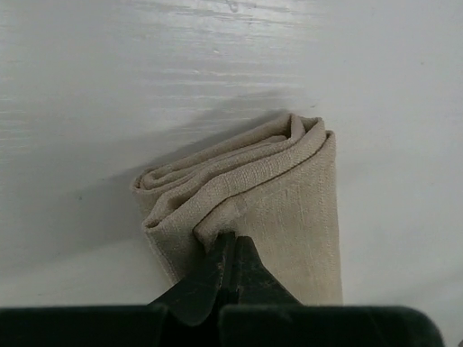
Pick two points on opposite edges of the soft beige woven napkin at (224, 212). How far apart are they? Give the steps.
True span ≈ 8.1 cm
Endpoints: (144, 216), (336, 208)
Span in the image = √((336 − 144)² + (216 − 208)²) = 192 px
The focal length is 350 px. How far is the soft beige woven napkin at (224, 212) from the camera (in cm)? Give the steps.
Distance from the camera = focal length × true span ÷ span in the image = 350 × 8.1 ÷ 192 = 14.8 cm
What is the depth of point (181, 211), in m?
0.130
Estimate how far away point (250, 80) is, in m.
0.144
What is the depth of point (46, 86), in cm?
11.3
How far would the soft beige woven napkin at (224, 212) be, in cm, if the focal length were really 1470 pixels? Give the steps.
Distance from the camera = focal length × true span ÷ span in the image = 1470 × 8.1 ÷ 192 = 62.0 cm
